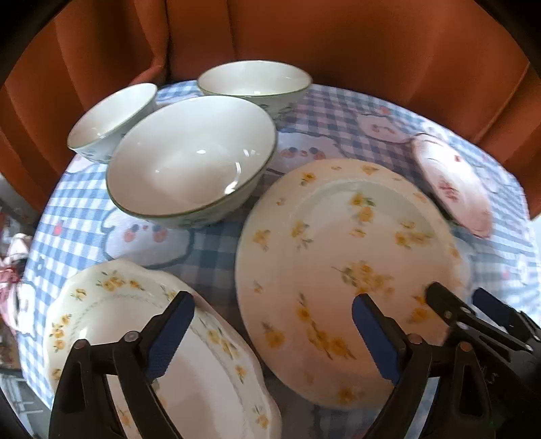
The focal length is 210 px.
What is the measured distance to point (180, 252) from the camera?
6.40 inches

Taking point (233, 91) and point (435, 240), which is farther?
point (233, 91)

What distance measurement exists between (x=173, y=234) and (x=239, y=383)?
0.131 metres

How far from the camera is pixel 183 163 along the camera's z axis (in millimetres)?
164

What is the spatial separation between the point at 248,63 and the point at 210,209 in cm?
23.0

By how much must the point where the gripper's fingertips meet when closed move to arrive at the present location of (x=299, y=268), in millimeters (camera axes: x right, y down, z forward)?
(20, -11, 19)

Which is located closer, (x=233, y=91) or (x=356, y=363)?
(x=356, y=363)

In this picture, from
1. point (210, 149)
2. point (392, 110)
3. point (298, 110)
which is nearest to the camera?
point (210, 149)

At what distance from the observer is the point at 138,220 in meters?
0.172

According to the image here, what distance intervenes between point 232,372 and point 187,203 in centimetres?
12.9

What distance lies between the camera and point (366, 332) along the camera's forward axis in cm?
8.7

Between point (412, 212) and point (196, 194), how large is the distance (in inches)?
7.70

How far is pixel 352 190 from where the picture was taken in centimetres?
17.0

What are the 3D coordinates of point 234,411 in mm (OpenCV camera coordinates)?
(-27, 127, 108)

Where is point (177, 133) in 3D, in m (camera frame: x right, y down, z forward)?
(-0.082, -0.089, 0.151)

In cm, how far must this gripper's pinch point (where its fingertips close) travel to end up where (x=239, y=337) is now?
3.8

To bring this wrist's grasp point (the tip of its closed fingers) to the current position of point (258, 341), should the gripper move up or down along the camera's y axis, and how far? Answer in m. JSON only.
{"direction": "down", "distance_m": 0.026}

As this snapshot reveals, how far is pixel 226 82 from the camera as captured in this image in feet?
0.656

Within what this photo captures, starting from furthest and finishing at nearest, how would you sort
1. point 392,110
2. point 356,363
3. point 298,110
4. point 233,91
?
point 392,110 → point 298,110 → point 233,91 → point 356,363

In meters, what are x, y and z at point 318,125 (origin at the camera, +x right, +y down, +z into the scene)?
(0.060, -0.147, 0.245)

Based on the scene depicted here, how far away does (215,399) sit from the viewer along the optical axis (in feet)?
0.373

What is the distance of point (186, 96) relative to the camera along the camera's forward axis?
26.7cm

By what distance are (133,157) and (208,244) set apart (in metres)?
0.097

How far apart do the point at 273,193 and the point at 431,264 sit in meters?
0.158

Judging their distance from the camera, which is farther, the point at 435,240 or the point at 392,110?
the point at 392,110

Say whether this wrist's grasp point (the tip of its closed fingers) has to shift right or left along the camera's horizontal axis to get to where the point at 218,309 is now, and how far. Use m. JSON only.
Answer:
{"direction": "left", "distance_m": 0.041}

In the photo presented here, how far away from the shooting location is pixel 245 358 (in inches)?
3.93
